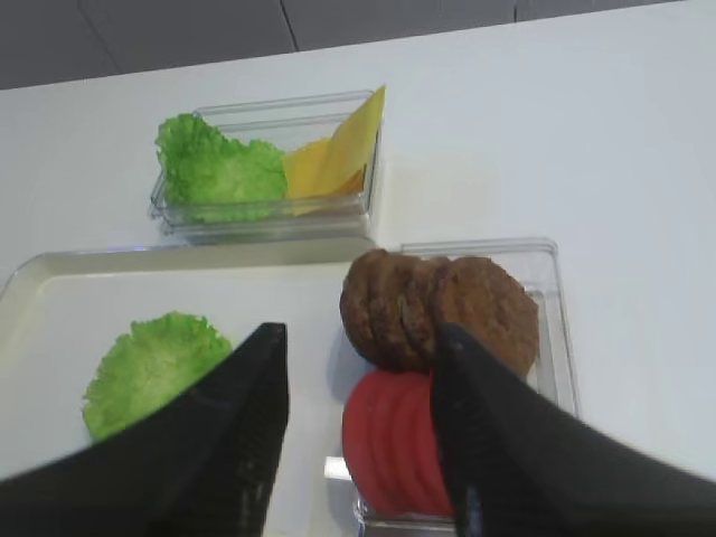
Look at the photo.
Estimate how far from the lens the surface at column 571, row 321 is. Use inches. Answer in JSON.
Answer: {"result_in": 16.2}
Estimate how far from the lens the surface at column 584, row 214 is. Use inches. Answer in JSON.
Answer: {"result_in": 18.3}
Estimate how far from the lens the surface at column 219, row 327 is. Use inches. Answer in JSON.
Answer: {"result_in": 18.4}
Estimate how far from the lens the surface at column 169, row 145 is. Use inches. Answer in JSON.
Answer: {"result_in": 19.4}
